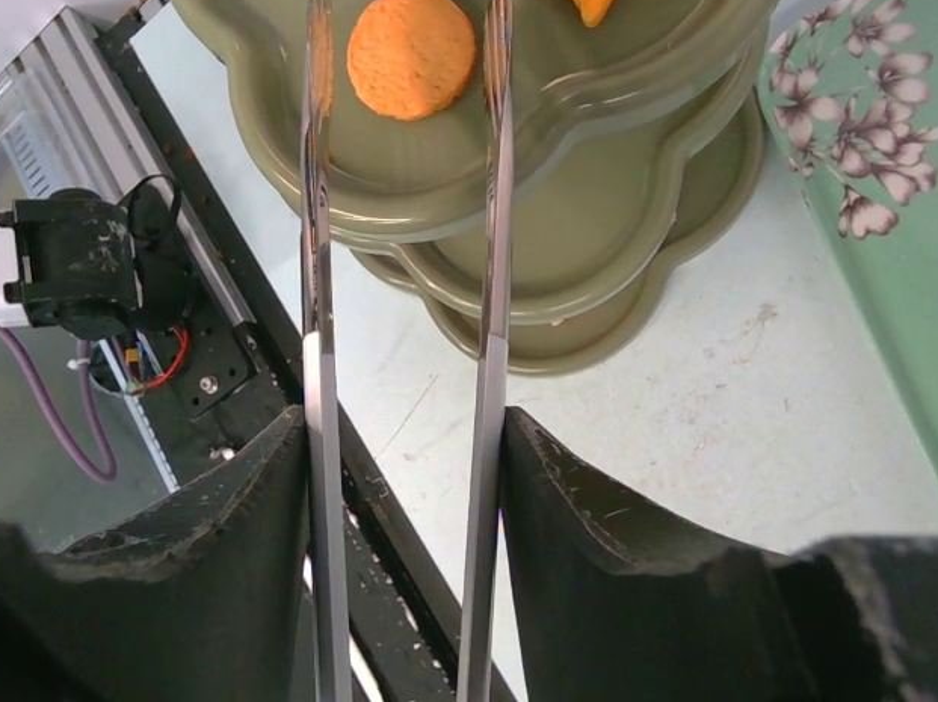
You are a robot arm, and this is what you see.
- How far is the round orange pastry at <413, 44> in front of your fingers, counting only the direction they point?
- 4.8 inches.
- In the direction the gripper is pointing, how far off is the floral tray at <902, 76>?
- 10.9 inches.
- Give the horizontal offset in the image from the fingertips to the round orange pastry at <413, 44>.
- Right by 0.1 inches.
